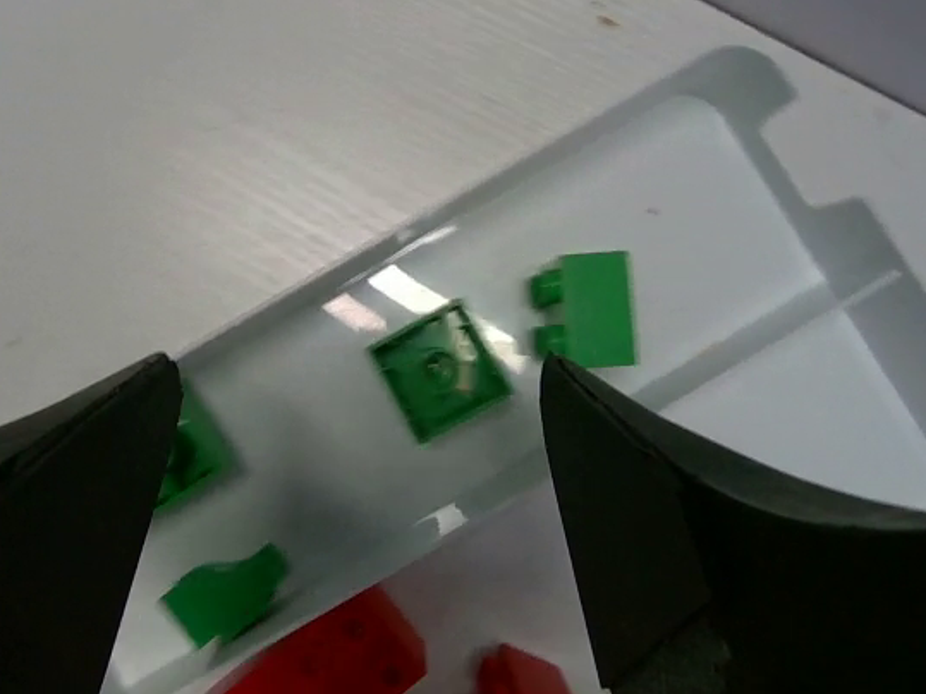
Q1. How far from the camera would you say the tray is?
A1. 8.4 inches

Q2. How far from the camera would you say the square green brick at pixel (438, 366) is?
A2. 7.7 inches

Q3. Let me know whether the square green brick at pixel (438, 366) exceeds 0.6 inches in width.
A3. Yes

